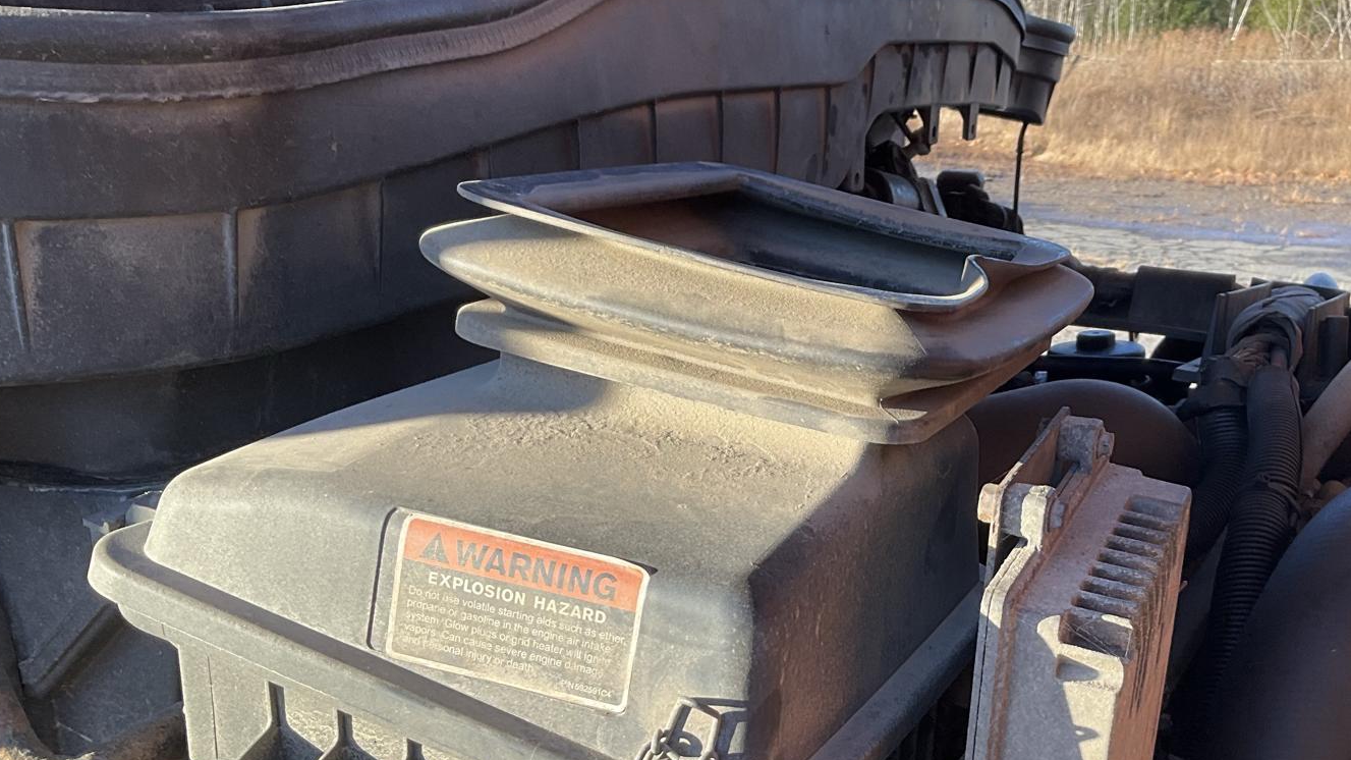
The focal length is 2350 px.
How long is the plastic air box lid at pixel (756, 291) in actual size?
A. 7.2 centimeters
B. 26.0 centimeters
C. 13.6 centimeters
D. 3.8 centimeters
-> B
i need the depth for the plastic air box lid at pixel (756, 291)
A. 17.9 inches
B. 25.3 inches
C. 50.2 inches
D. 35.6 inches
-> D
